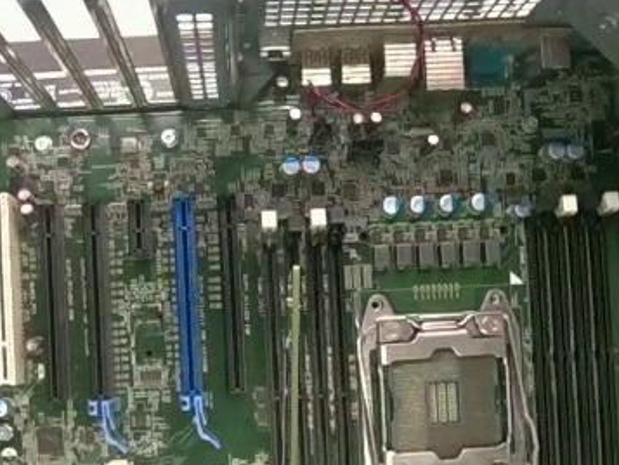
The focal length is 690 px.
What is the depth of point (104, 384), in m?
0.31
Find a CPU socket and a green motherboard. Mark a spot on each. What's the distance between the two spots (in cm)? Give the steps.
CPU socket: at (449, 429), depth ~ 31.5 cm
Green motherboard: at (132, 453), depth ~ 31.5 cm
Offset in the image plane ~ 14.7 cm
Depth offset = 31.5 - 31.5 = 0.0 cm
Total distance = sqrt(offset in the image plane**2 + depth offset**2) = sqrt(14.7**2 + 0.0**2) = 14.7 cm
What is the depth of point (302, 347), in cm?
31.6
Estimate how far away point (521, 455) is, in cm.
31.6
